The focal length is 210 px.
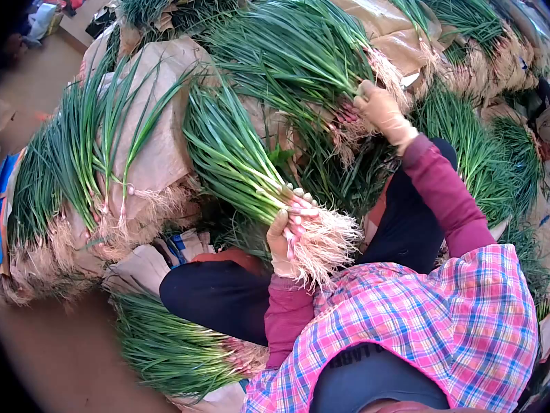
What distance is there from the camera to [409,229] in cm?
40.7

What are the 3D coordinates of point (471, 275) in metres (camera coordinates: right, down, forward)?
(0.246, 0.092, 0.169)

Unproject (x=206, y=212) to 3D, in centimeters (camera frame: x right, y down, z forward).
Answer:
(-22.0, 2.1, 65.4)

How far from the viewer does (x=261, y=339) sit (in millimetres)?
382

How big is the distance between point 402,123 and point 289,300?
0.387 metres

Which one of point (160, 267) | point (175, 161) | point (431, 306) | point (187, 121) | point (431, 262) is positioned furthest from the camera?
point (160, 267)

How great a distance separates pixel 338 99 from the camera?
19.22 inches

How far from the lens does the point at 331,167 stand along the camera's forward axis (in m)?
0.576

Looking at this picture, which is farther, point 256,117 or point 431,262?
point 256,117

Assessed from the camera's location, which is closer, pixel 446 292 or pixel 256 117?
pixel 446 292

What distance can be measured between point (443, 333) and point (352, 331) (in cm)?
12.3

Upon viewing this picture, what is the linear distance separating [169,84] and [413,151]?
0.672m

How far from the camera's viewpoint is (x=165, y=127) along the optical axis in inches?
19.12

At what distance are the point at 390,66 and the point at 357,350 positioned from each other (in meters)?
0.587

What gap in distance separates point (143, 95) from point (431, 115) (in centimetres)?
90.5

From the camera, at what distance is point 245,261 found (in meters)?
0.575

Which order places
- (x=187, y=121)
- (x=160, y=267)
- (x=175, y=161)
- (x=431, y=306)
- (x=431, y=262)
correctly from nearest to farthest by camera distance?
(x=431, y=306) → (x=431, y=262) → (x=175, y=161) → (x=187, y=121) → (x=160, y=267)

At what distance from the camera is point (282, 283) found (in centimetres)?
37.7

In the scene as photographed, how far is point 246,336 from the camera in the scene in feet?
1.216

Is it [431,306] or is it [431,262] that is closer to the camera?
[431,306]

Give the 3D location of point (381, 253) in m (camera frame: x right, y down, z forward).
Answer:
(0.255, 0.117, 0.456)

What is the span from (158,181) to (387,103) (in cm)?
53.2

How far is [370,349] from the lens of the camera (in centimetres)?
20.2
